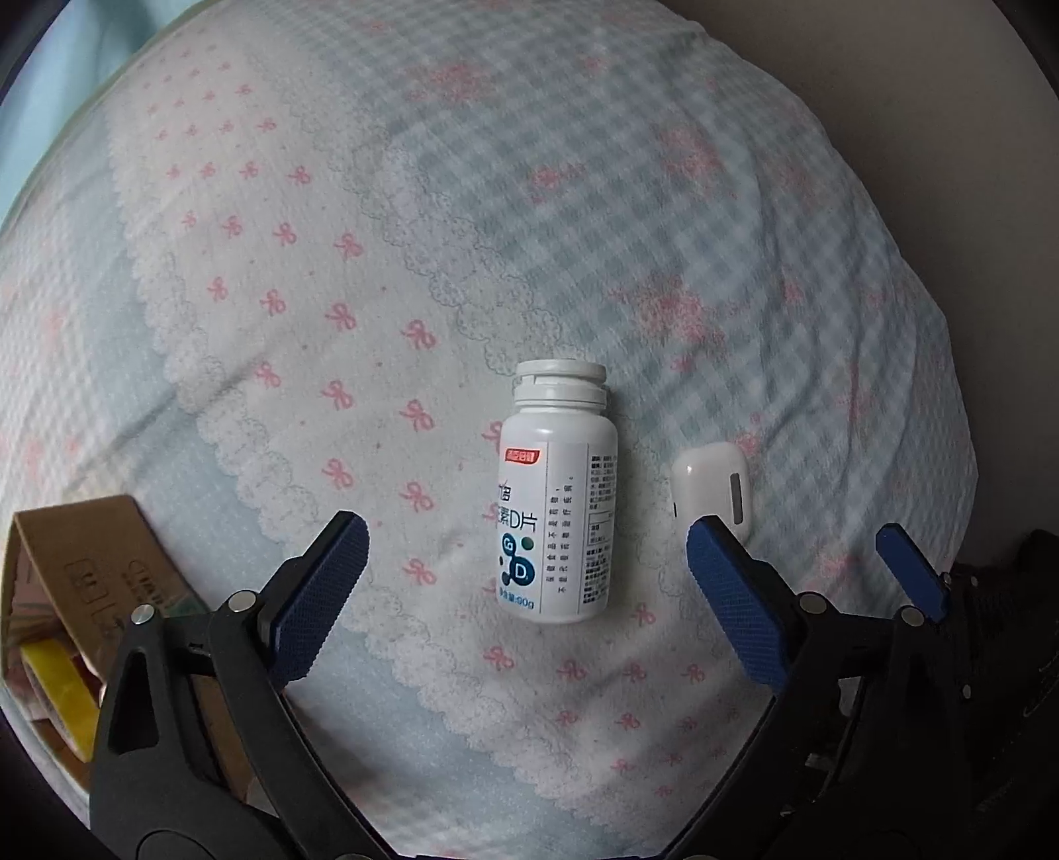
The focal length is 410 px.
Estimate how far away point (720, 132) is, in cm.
20.5
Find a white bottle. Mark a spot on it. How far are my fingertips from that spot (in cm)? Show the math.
Where the fingertips would meet: at (528, 511), depth ~ 13.1 cm
White bottle: at (556, 485), depth ~ 14.7 cm
Forward = object depth - fingertip depth = 14.7 - 13.1 = 1.6 cm
Right of the fingertips ~ 1.0 cm
Down from the fingertips ~ -0.6 cm
Distance = sqrt(forward**2 + right**2 + down**2) = sqrt(1.6**2 + 1.0**2 + (-0.6)**2) = 2.0 cm
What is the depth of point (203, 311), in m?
0.16
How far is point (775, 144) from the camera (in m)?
0.21
